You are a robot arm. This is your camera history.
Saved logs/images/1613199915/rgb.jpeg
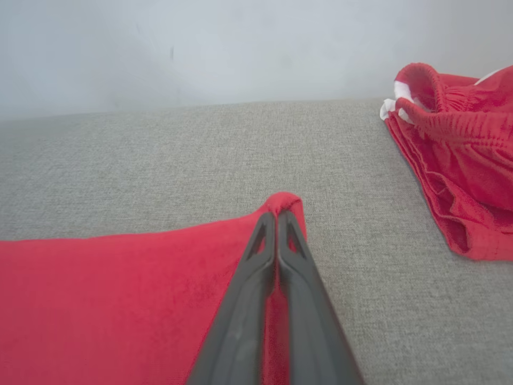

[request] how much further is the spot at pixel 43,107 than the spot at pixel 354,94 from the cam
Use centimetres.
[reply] 6.2 cm.
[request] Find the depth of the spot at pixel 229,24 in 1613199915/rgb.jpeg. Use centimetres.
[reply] 34.5 cm.
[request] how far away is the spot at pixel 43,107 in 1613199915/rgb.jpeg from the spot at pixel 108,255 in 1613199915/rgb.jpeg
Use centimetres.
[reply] 44.9 cm.
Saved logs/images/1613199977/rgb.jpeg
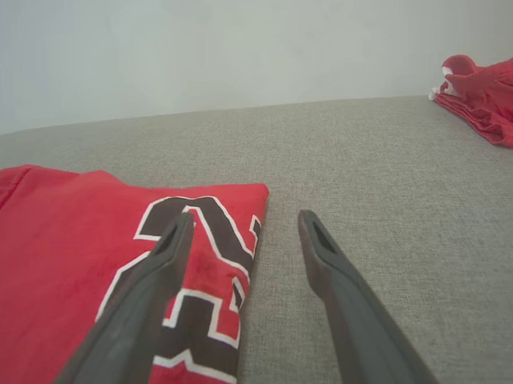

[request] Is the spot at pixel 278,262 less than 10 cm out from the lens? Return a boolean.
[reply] False
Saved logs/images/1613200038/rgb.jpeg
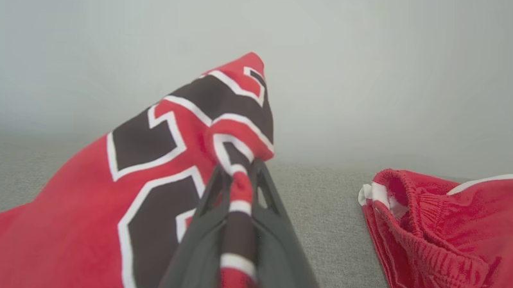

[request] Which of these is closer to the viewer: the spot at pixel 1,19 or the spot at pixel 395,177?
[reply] The spot at pixel 395,177.
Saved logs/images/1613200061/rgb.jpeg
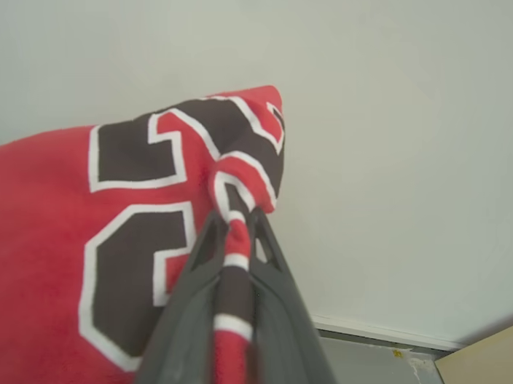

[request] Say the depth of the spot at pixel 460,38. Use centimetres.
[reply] 37.3 cm.
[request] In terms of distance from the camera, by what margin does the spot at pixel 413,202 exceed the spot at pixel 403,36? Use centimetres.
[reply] 14.4 cm.
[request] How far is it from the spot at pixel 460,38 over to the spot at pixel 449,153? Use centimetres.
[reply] 14.2 cm.
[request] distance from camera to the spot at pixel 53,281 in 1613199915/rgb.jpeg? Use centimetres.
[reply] 14.9 cm.
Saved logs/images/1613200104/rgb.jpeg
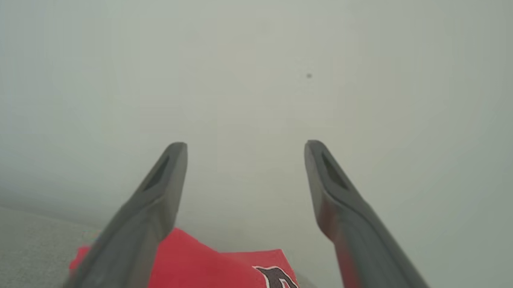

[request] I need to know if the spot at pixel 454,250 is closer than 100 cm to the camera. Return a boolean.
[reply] True
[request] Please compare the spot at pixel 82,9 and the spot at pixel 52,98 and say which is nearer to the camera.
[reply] The spot at pixel 82,9.
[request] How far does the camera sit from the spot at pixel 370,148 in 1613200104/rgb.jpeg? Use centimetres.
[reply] 48.5 cm.
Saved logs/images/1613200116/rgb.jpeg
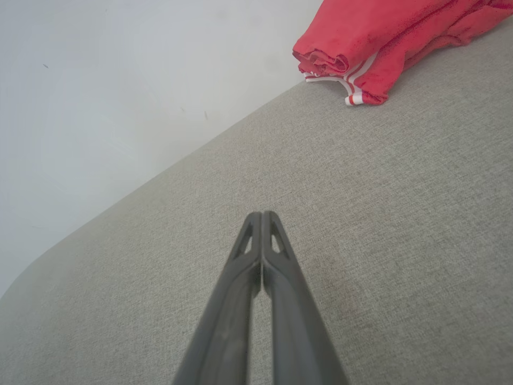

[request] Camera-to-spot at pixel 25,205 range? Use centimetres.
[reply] 70.5 cm.
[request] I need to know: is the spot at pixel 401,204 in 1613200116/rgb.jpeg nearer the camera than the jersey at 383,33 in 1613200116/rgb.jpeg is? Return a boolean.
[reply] True
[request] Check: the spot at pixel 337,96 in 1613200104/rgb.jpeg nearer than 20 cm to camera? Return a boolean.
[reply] False
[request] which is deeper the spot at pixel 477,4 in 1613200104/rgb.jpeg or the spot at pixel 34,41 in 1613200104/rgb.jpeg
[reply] The spot at pixel 477,4 in 1613200104/rgb.jpeg.
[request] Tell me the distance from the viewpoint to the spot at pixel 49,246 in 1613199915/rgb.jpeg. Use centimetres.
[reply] 16.3 cm.
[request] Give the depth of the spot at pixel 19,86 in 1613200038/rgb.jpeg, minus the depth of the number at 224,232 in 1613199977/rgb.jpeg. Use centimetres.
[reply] 30.5 cm.
